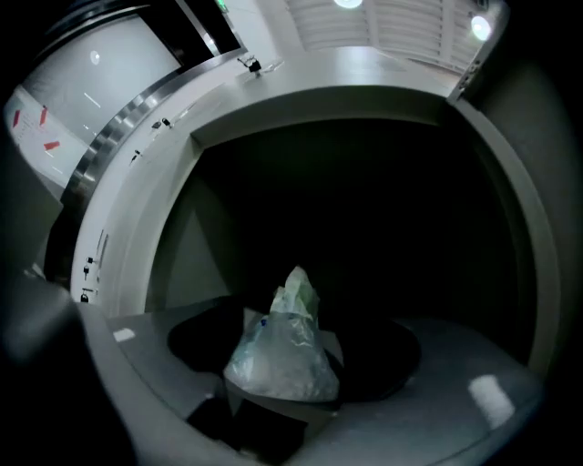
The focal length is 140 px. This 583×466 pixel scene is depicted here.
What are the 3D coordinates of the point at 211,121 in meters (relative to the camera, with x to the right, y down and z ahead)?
(-0.081, -0.112, 0.106)

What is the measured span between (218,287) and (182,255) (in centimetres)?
7.9

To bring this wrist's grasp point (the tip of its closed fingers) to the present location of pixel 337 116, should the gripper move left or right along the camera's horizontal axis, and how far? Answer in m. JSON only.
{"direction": "right", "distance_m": 0.043}

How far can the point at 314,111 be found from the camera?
0.286 ft

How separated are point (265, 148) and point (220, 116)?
56 millimetres

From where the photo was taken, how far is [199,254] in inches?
6.11

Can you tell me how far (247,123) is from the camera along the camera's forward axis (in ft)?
0.345

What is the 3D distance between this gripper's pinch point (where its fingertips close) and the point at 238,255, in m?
0.150

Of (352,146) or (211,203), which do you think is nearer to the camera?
(352,146)

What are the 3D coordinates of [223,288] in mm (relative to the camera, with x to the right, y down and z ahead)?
(-107, 91, 196)

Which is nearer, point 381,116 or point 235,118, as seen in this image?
point 381,116

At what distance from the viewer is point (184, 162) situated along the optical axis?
0.388 ft

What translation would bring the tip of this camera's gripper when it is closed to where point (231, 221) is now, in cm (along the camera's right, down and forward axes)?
(-8.8, -6.9, 10.4)

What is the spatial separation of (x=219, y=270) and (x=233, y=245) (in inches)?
1.90

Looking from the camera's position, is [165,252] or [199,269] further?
[199,269]

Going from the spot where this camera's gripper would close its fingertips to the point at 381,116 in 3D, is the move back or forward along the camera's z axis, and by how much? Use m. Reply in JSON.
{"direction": "back", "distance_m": 0.032}

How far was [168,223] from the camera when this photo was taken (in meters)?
0.116

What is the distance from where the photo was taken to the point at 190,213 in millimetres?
142

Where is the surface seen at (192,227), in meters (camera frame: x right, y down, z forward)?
(-0.119, -0.005, 0.145)

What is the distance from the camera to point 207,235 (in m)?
0.168

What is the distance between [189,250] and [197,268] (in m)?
0.026

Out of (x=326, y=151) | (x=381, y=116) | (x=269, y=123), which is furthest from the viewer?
(x=326, y=151)

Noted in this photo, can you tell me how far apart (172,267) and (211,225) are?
7.5 cm

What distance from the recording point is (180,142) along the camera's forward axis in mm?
117

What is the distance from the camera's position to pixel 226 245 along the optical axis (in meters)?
0.203

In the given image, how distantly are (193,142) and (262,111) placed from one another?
9.3 centimetres

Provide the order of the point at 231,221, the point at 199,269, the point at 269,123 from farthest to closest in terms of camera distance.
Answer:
1. the point at 231,221
2. the point at 199,269
3. the point at 269,123
